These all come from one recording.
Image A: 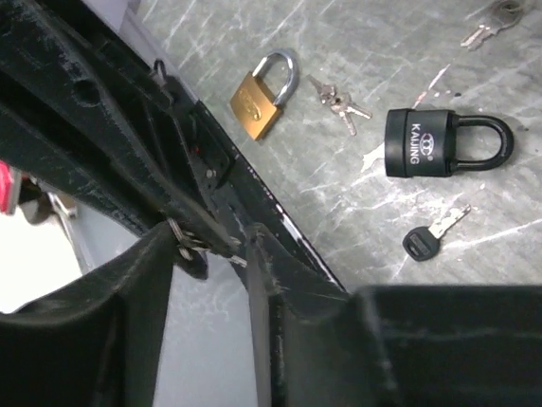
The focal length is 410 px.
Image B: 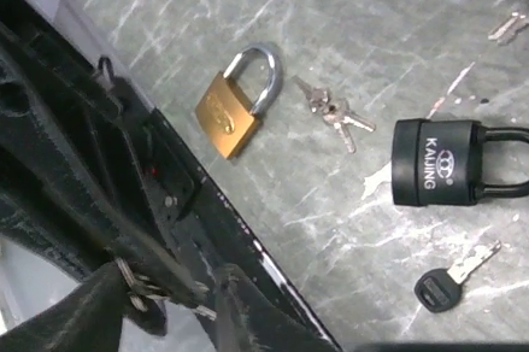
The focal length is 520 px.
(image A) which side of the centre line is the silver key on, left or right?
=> right
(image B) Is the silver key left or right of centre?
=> right
